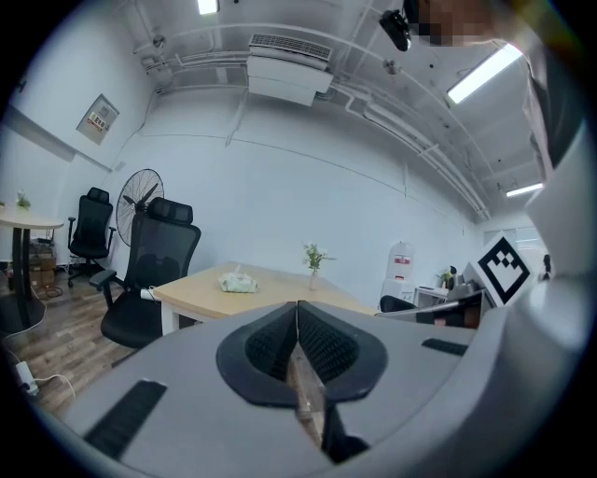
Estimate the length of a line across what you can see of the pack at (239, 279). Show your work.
Actual size ≈ 15.7 cm
Edge pixels: (219, 279), (255, 279)
Apparent size = 255 − 219 = 36 px
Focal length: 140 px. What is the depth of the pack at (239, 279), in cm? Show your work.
Distance from the camera = focal length × actual size / apparent size = 140 × 15.7 / 36 = 61.1 cm
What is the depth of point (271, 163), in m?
1.467
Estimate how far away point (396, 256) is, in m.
1.540
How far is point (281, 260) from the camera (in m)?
1.407
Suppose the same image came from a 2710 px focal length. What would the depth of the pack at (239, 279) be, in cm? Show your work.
Distance from the camera = focal length × actual size / apparent size = 2710 × 15.7 / 36 = 1181.9 cm
